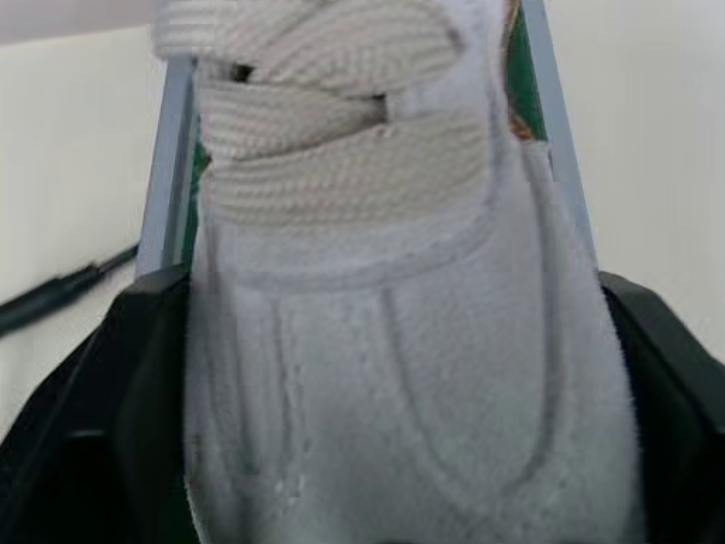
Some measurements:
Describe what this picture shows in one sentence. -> A close-up view from a gripper shows a light grey shoe with thick woven laces between two black fingers, above a white surface with a grey-edged green object behind it.
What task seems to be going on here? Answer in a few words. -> Handling a shoe with a gripper
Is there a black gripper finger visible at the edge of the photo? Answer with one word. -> Yes
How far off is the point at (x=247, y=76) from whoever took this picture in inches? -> 2.6 inches
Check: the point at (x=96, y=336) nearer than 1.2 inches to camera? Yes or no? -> No
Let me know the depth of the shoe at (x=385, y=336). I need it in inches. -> 2.5 inches
